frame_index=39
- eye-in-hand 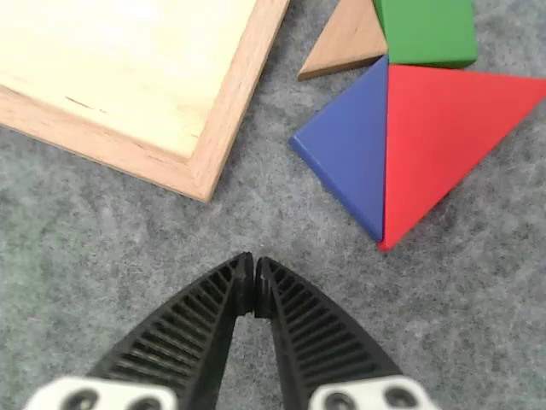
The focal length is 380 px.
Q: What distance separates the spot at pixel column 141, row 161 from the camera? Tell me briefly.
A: Somewhere near 13.0 centimetres.
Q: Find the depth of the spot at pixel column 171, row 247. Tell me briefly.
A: 13.5 centimetres from the camera.
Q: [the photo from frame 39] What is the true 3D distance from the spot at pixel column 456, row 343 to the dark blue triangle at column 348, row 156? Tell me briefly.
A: Straight line: 8.0 centimetres.
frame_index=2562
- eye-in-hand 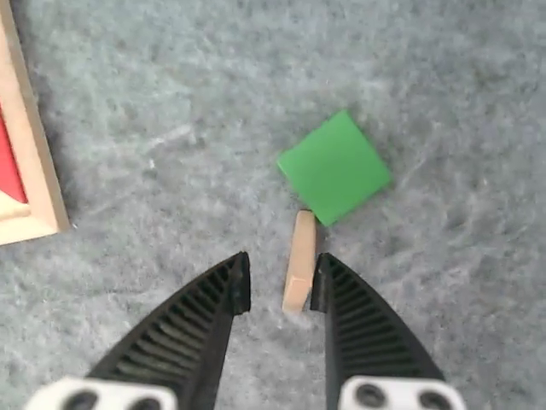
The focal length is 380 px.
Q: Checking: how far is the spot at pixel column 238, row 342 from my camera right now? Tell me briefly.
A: Maybe 18.0 centimetres.
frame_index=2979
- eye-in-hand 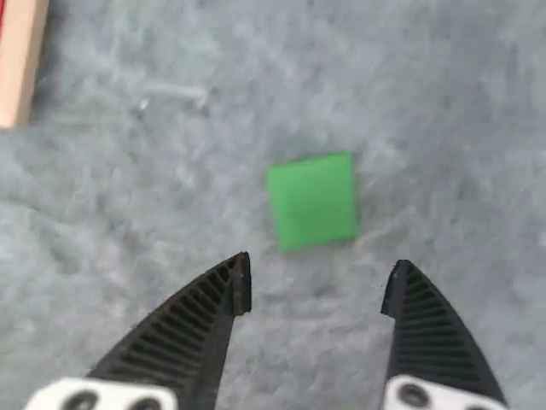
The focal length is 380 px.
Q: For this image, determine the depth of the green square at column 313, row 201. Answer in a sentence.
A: It's 16.5 centimetres away.
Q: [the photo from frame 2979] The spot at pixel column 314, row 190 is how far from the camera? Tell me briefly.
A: Approximately 16.4 centimetres.
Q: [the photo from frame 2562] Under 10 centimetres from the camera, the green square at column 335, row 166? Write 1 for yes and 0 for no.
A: 0
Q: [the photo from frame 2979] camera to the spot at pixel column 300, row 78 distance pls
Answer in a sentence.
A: It's roughly 16.1 centimetres from the lens.
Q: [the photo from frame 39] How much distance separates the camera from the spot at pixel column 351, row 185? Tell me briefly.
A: Maybe 13.4 centimetres.
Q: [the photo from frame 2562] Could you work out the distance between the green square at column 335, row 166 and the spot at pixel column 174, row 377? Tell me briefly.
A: Best guess: 10.7 centimetres.
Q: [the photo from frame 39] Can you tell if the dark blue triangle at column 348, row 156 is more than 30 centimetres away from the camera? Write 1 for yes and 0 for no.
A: 0
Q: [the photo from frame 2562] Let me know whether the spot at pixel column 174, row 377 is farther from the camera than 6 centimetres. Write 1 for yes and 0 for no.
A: 1
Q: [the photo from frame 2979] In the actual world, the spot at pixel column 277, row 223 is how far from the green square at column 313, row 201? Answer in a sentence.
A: I'd say 1.9 centimetres.
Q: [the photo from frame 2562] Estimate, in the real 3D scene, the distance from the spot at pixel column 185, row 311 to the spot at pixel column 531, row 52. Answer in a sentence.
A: I'd say 17.7 centimetres.
